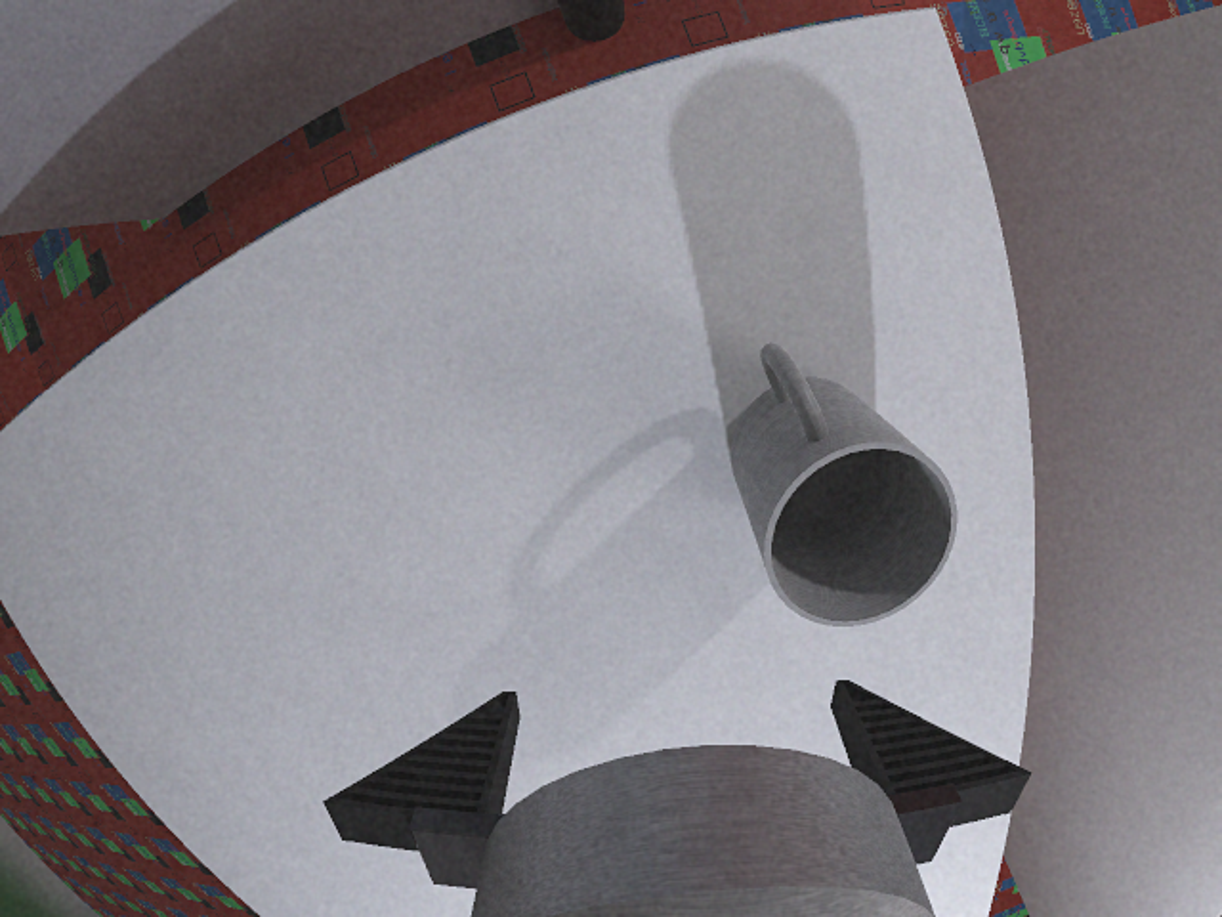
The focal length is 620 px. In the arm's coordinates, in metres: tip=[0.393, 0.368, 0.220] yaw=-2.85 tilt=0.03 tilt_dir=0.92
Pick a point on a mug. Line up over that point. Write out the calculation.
Mug: at (848, 509)
Where the gripper would land: (659, 424)
Error right in the picture ~ 0.113 m
Error up in the picture ~ -0.049 m
Picture right, in the arm's axes = (cos(yaw), sin(yaw)) = (cos(-2.85), sin(-2.85)) = (-0.958, -0.287)
Picture up, in the arm's axes = (-sin(yaw), cos(yaw)) = (0.287, -0.958)
Move = error right * picture right + error up * picture up = 0.113 * (-0.958, -0.287) + (-0.049) * (0.287, -0.958) = (-0.122, 0.015) m
Target = tip + move = (0.393, 0.368) + (-0.122, 0.015) = (0.271, 0.383) m
Length of the move = sqrt((-0.122)**2 + 0.015**2) = 0.123 m
Lined up before moving (within 0.02 m)? 0.123 >= 0.02, so no
